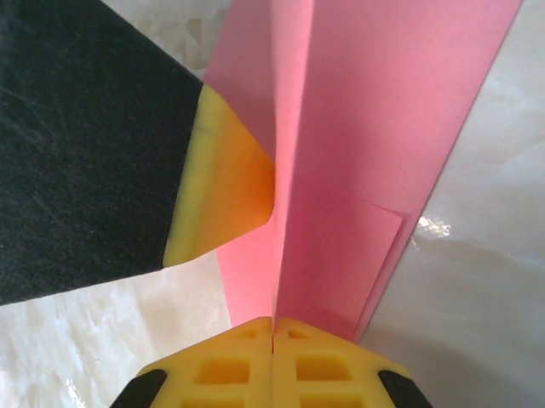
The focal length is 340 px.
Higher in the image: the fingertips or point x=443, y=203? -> point x=443, y=203
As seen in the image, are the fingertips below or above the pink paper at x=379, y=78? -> below
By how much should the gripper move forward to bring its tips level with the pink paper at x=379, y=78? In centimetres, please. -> 2.9 cm
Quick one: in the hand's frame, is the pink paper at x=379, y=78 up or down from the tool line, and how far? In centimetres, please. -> up by 6.5 cm
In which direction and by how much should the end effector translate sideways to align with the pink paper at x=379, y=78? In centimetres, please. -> right by 2.9 cm
